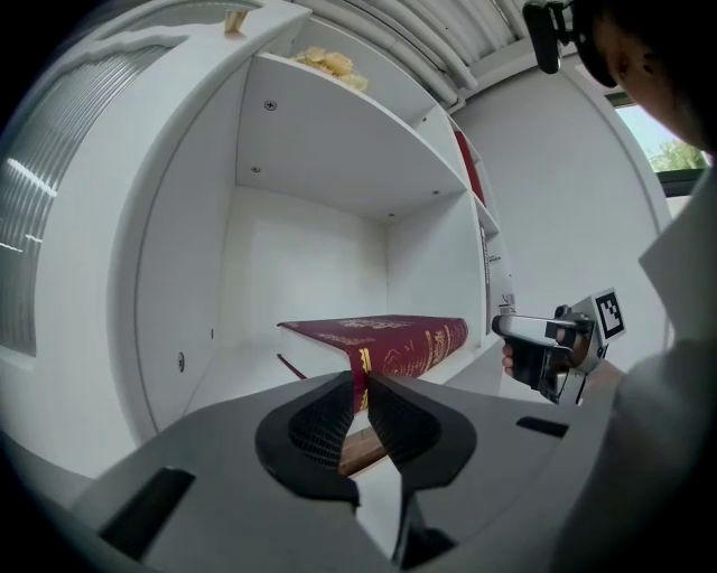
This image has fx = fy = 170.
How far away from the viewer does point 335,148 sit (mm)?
Its depth is about 206 mm.
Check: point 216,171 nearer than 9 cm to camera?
no
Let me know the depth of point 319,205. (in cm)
Approximately 35.5 cm.
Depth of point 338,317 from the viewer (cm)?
About 37.0 cm.
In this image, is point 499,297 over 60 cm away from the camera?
no
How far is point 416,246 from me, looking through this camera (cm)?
I'd say 38.6 cm.
